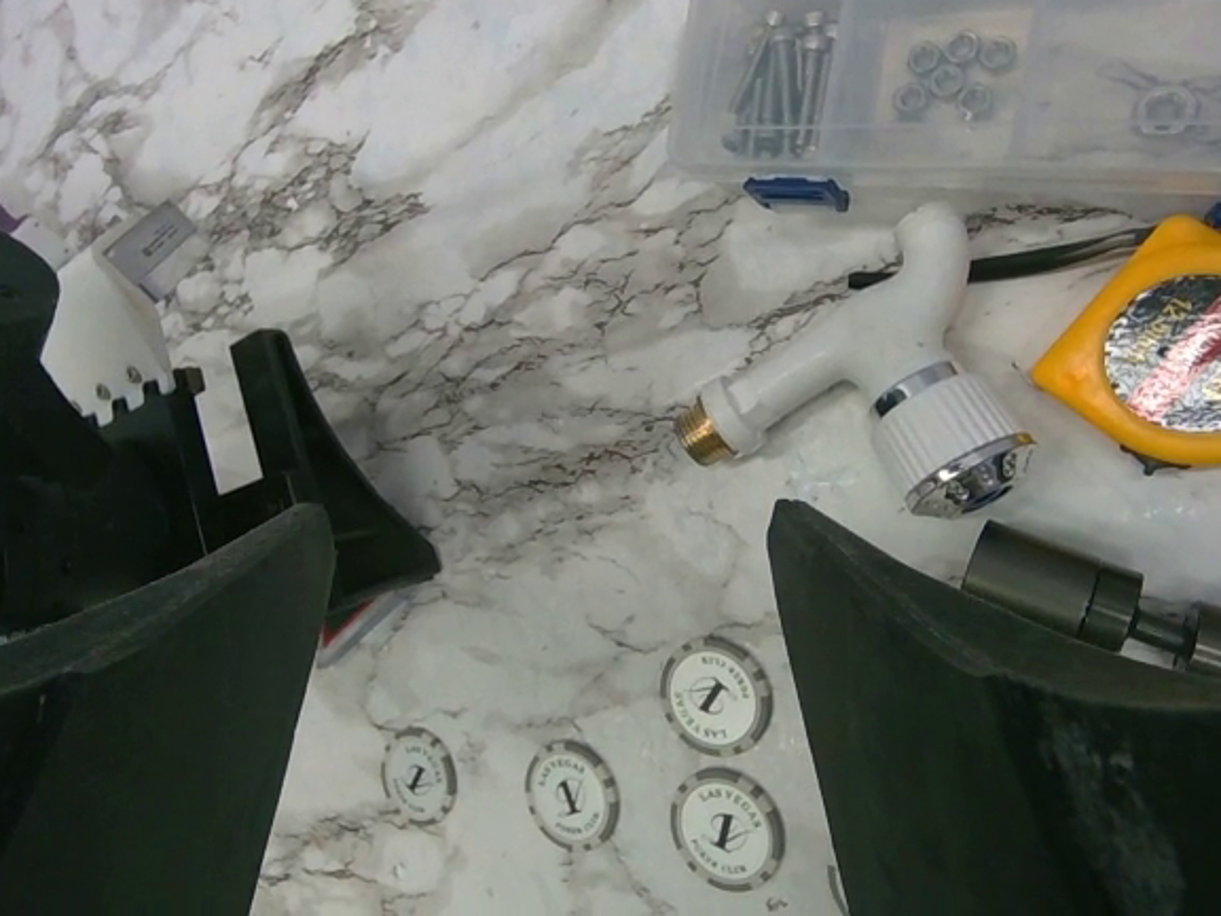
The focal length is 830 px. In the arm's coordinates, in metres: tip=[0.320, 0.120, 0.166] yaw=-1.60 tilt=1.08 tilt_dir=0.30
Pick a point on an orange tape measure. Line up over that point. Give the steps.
Orange tape measure: at (1154, 364)
Going straight down, the gripper lands at: (800, 515)
Gap right in the image: about 0.101 m
Gap up in the image: about 0.037 m
Image right, in the arm's axes = (cos(yaw), sin(yaw)) = (cos(-1.60), sin(-1.60)) = (-0.029, -1.000)
Image up, in the arm's axes = (-sin(yaw), cos(yaw)) = (1.000, -0.029)
Move = gap right * image right + gap up * image up = 0.101 * (-0.029, -1.000) + 0.037 * (1.000, -0.029) = (0.034, -0.102) m
Goal = tip + move = (0.320, 0.120) + (0.034, -0.102) = (0.354, 0.018) m
Length of the move = sqrt(0.034^2 + (-0.102)^2) = 0.108 m
Lined up before moving (within 0.02 m)? 0.108 >= 0.02, so no
